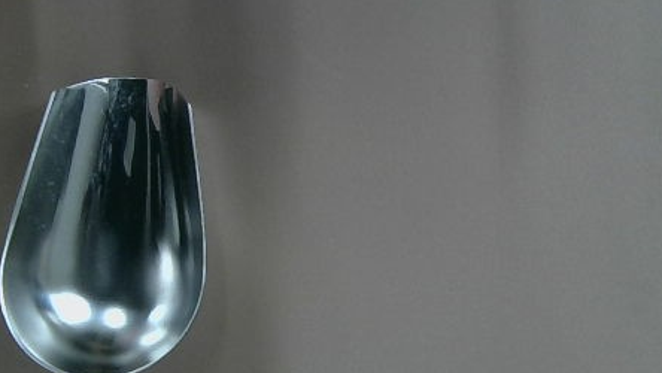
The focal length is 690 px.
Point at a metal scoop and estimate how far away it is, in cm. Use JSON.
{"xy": [103, 255], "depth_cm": 33.4}
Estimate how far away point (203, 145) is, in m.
0.36
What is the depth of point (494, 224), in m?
0.36
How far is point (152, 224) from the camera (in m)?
0.34
